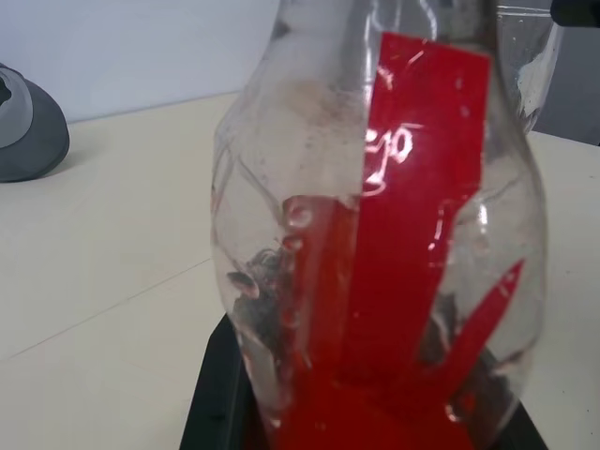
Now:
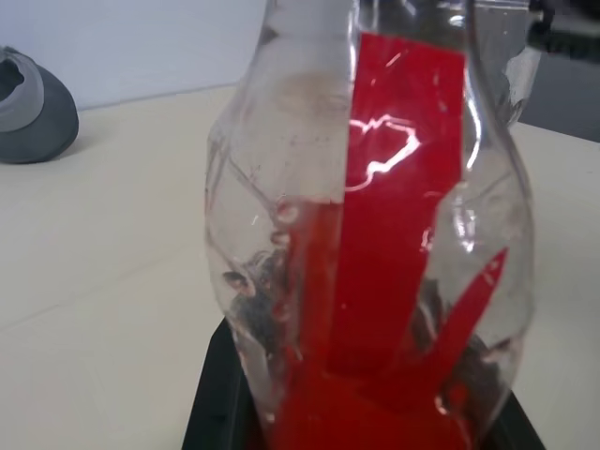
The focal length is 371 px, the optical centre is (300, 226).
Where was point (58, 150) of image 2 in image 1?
[48, 167]
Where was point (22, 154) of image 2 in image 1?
[10, 172]
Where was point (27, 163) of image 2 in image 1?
[16, 181]
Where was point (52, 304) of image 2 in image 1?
[45, 336]
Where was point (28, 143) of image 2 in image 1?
[17, 161]
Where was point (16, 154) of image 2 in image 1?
[4, 172]
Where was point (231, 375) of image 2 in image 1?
on the gripper
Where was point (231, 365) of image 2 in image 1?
on the gripper
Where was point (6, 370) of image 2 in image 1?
out of view
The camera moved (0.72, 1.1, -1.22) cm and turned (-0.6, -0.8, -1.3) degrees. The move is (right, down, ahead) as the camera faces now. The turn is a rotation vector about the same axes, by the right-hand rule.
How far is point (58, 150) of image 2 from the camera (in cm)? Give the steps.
In image 1: (48, 167)
Lens distortion: small
Corrected for the turn = (48, 167) rotated by (0.6, 0.8, 1.3) degrees = (56, 158)
Disparity in y = 158 - 150 = 8 px, too small to triangulate
Estimated depth ≈ 40.2 cm
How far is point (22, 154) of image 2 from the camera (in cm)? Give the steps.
In image 1: (10, 172)
Lens distortion: small
Corrected for the turn = (10, 172) rotated by (0.6, 0.8, 1.3) degrees = (19, 162)
Disparity in y = 162 - 154 = 8 px, too small to triangulate
Estimated depth ≈ 38.6 cm
